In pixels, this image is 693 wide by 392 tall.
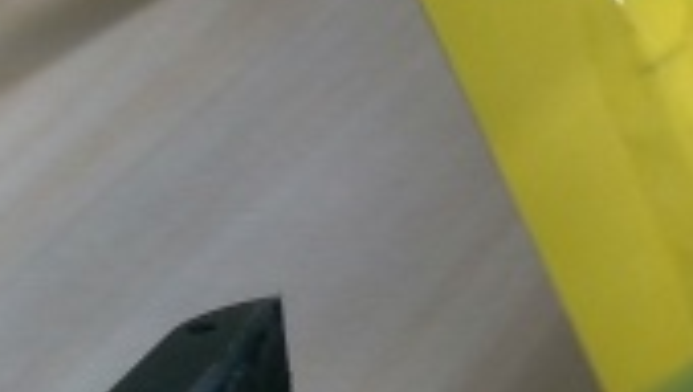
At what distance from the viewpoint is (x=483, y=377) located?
15.4 cm

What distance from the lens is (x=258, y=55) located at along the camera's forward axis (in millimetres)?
191

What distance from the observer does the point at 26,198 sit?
0.538ft

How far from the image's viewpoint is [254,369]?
87 millimetres

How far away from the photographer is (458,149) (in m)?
0.185

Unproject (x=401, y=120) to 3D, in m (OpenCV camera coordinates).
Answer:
(0.012, -0.015, 0.187)

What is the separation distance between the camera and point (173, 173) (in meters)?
0.171

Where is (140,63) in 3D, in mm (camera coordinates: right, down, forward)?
(-38, -25, 185)

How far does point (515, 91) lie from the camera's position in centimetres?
6.4

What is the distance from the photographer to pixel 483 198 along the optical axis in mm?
178

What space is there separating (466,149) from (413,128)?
0.038ft

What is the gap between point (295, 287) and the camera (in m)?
0.160

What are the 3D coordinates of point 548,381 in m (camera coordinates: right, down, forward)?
(0.036, 0.033, 0.155)
